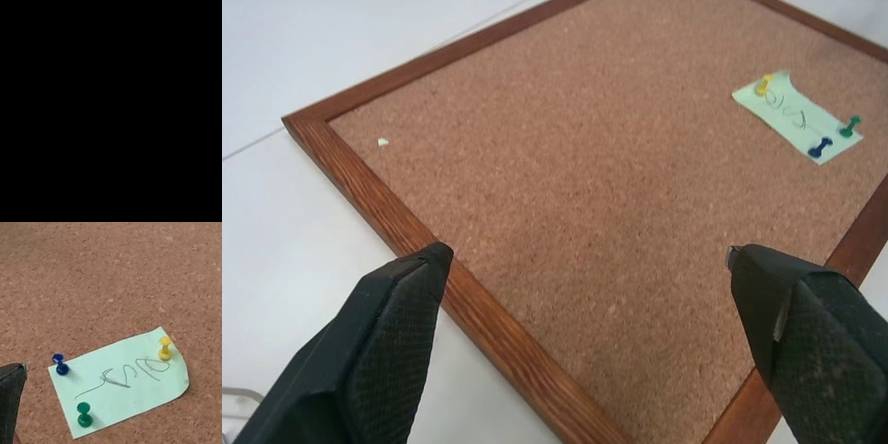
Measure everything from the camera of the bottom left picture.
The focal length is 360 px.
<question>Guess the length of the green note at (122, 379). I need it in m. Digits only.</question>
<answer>0.075</answer>
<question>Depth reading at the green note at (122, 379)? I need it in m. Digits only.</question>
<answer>0.206</answer>
